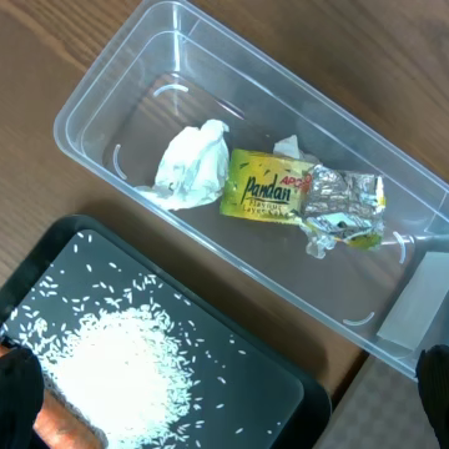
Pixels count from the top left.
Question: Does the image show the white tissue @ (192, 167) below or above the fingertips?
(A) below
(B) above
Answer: B

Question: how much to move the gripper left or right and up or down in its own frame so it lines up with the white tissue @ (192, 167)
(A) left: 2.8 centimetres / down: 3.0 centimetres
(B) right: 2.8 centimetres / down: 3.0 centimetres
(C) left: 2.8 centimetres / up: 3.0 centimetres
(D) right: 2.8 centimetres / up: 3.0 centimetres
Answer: A

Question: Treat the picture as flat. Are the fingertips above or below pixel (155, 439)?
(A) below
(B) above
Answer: B

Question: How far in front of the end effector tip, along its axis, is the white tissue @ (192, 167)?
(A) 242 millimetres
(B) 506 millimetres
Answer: A

